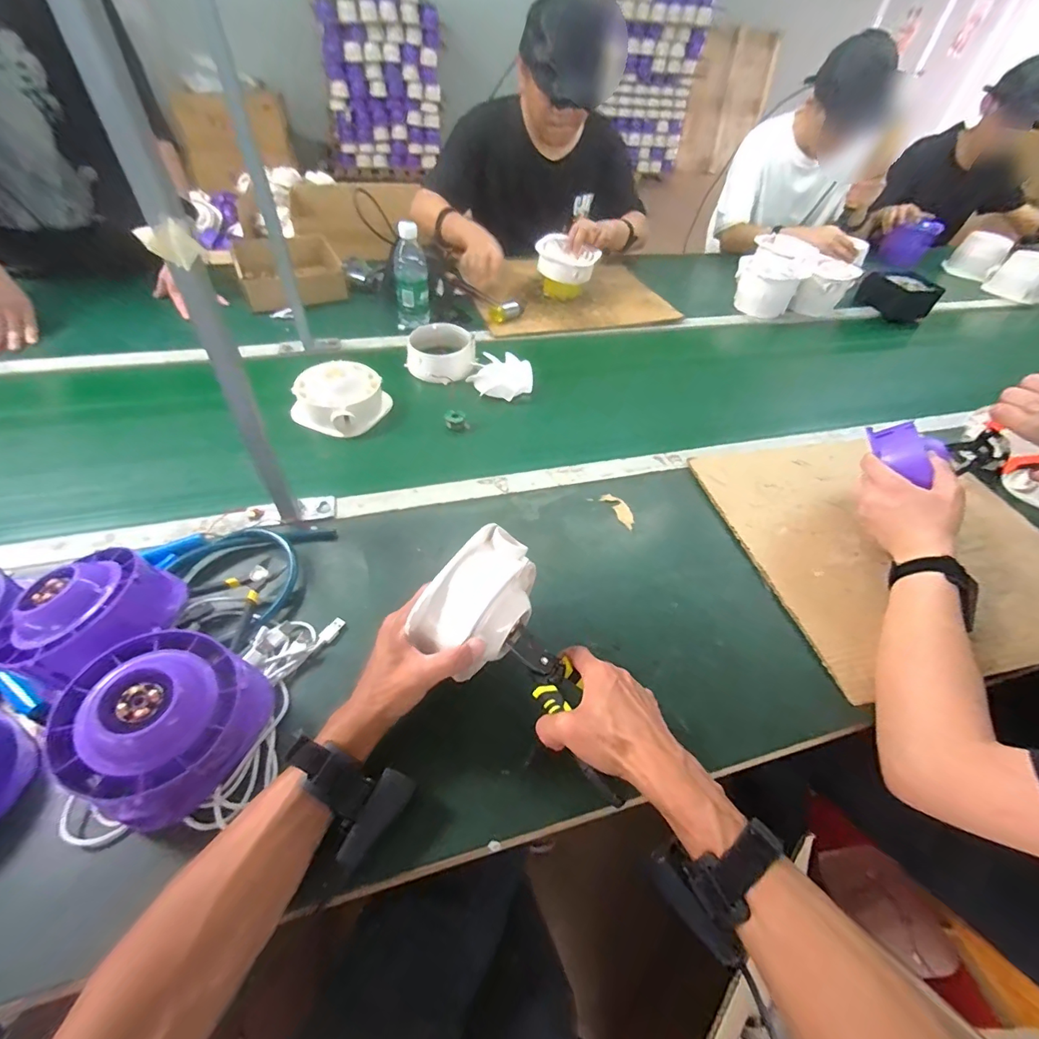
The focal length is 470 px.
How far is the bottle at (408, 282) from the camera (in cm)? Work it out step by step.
Endpoints: (403, 219), (413, 329)
True span ≈ 21.5 cm
Apparent span = √((413 - 403)² + (329 - 219)²) = 110 px
Depth = focal length × true span / apparent span = 470 × 21.5 / 110 = 91.9 cm
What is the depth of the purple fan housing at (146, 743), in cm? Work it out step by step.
Endpoints: (223, 647), (77, 799)
True span ≈ 17.8 cm
Apparent span = √((223 - 77)² + (799 - 647)²) = 211 px
Depth = focal length × true span / apparent span = 470 × 17.8 / 211 = 39.6 cm
